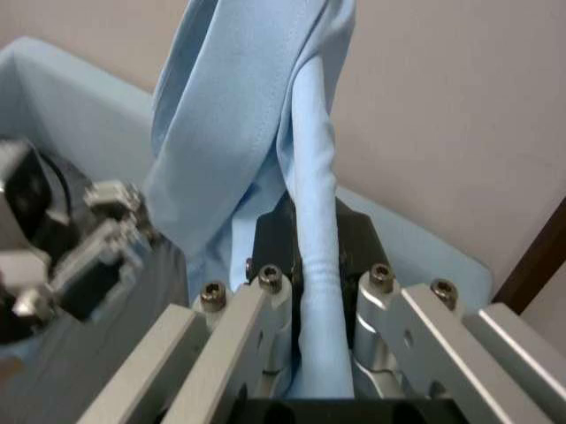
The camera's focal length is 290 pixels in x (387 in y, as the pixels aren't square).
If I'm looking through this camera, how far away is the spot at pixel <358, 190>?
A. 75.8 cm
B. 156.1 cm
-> A
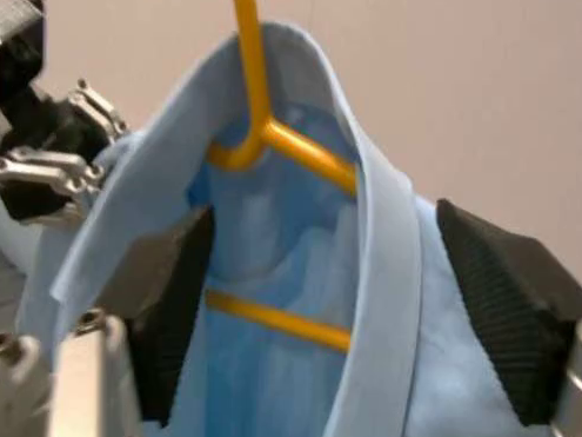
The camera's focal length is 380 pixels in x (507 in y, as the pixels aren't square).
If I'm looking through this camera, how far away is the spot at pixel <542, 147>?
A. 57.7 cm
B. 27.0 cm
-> A
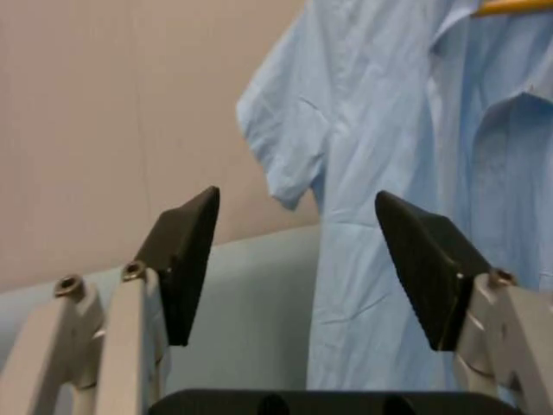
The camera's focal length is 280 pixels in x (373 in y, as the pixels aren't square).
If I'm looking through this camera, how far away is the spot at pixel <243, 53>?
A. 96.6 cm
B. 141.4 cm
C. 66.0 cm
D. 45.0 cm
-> C
